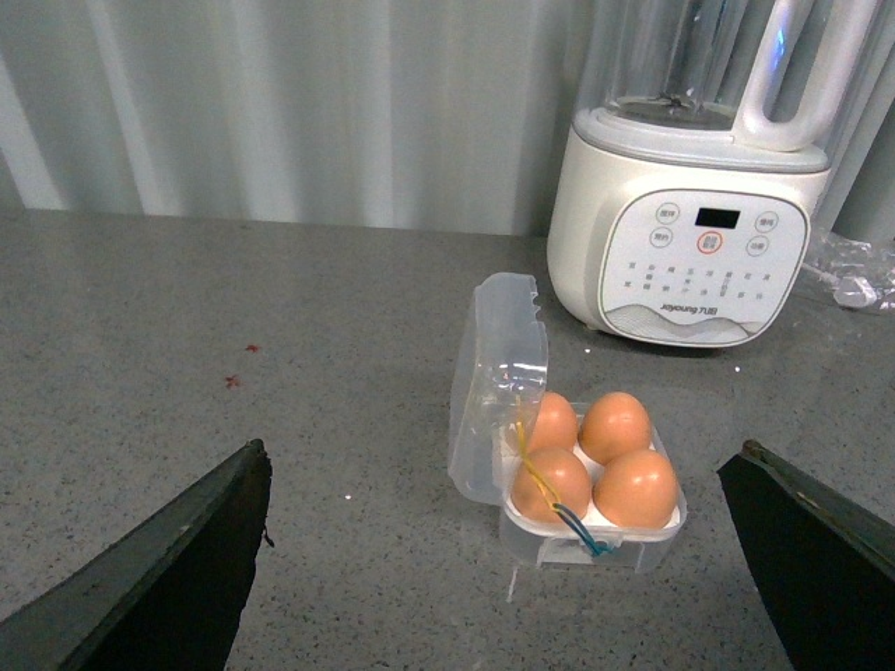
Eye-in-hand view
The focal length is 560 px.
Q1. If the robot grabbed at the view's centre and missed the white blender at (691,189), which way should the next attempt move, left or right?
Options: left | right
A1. right

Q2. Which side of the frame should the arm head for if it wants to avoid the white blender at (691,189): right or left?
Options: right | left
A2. left

